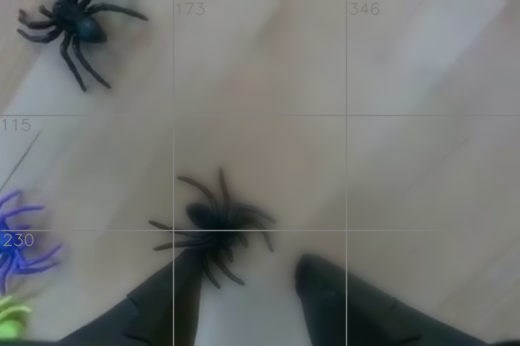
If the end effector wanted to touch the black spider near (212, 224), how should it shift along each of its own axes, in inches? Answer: left 0.5 / up 0.6 / back 0.0
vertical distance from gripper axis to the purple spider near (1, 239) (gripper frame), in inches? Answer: up 0.4
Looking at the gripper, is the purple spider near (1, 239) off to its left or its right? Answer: left
